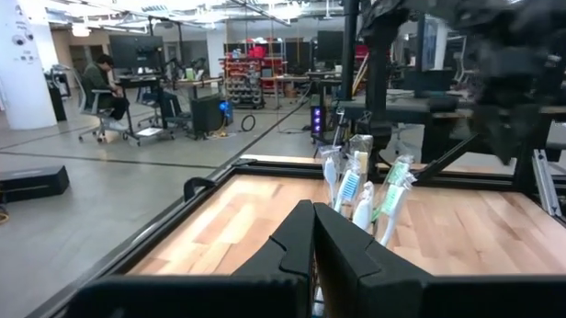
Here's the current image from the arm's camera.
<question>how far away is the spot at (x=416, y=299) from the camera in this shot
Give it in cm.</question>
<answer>3.8 centimeters</answer>
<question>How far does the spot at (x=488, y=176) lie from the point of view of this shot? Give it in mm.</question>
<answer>644 millimeters</answer>
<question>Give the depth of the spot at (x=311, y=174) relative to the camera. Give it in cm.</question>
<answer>70.1 centimeters</answer>
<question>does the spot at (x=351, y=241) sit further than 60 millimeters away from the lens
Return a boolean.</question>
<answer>true</answer>
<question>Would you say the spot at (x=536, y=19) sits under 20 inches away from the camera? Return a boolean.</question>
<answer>true</answer>
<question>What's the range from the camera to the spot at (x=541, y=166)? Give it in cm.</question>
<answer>57.4 centimeters</answer>
